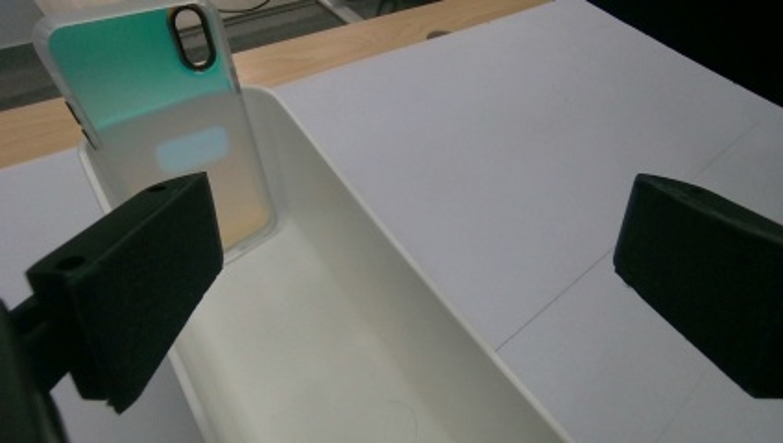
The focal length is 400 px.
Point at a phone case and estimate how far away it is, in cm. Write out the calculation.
Pixel: (163, 119)
Edge pixels: (83, 153), (245, 108)
Apparent size = √((245 - 83)² + (153 - 108)²) = 168 px
True size ≈ 8.1 cm
Depth = focal length × true size / apparent size = 400 × 8.1 / 168 = 19.3 cm
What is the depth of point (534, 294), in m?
0.28
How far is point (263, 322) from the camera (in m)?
0.24
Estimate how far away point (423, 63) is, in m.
0.43
